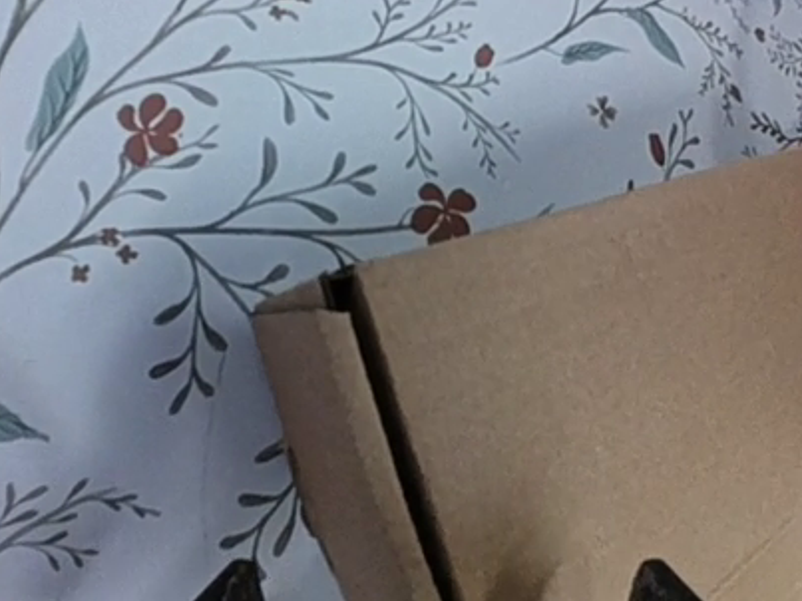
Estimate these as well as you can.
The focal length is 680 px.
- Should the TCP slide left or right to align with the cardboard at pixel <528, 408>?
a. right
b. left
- a.
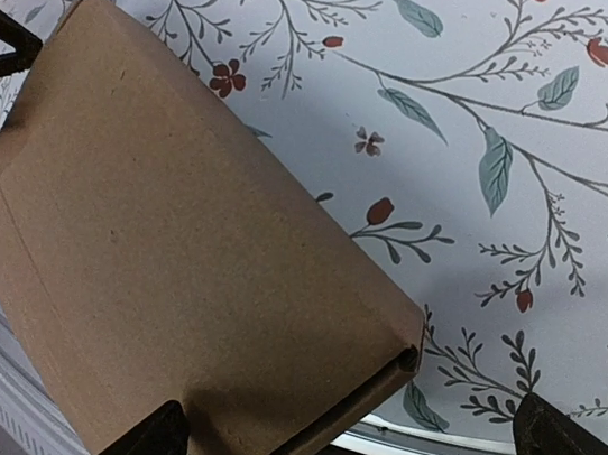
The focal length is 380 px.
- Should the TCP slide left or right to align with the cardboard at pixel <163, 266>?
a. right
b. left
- b.
